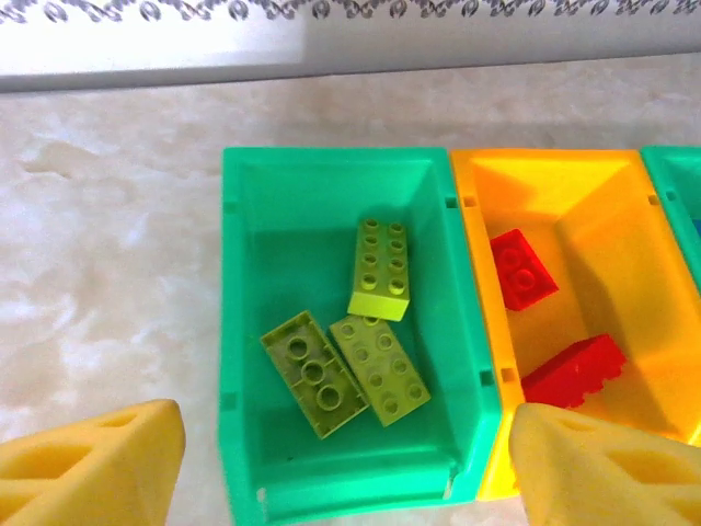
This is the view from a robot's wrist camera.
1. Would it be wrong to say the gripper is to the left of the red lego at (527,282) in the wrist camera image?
no
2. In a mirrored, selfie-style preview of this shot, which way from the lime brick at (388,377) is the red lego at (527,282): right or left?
left
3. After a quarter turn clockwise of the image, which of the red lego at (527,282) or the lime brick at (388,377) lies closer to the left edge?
the lime brick
